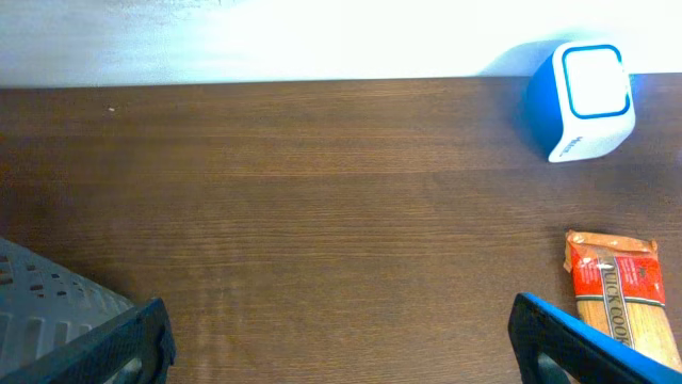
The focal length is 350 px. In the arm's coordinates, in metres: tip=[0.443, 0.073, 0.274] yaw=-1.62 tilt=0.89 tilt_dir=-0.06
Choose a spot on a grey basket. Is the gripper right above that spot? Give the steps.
Grey basket: pixel (55, 304)
Going straight down, the gripper lands at: (337, 343)
Offset right in the image ~ -0.179 m
Offset up in the image ~ 0.016 m
Image right, in the arm's axes = (cos(yaw), sin(yaw)) = (cos(-1.62), sin(-1.62)) = (-0.049, -0.999)
Image up, in the arm's axes = (-sin(yaw), cos(yaw)) = (0.999, -0.049)
Move = offset right * image right + offset up * image up = -0.179 * (-0.049, -0.999) + 0.016 * (0.999, -0.049) = (0.025, 0.178) m
Target = tip + move = (0.443, 0.073) + (0.025, 0.178) = (0.468, 0.251) m
Length of the move = sqrt(0.025**2 + 0.178**2) = 0.180 m
Lined up (within 0.02 m)? 0.180 >= 0.02, so no
